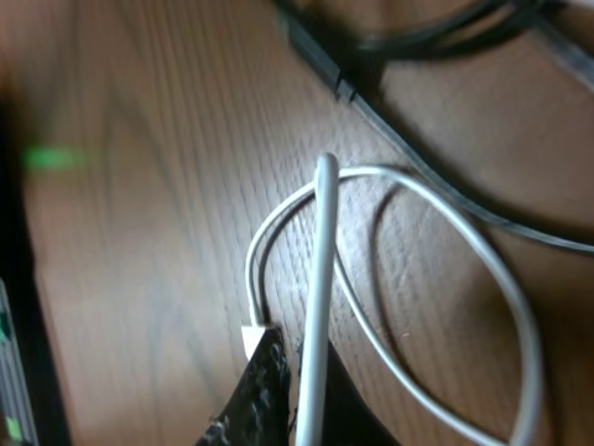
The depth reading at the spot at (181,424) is 21.3 cm.
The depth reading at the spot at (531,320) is 11.1 cm.
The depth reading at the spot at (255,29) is 15.6 cm.
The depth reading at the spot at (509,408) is 11.7 cm.
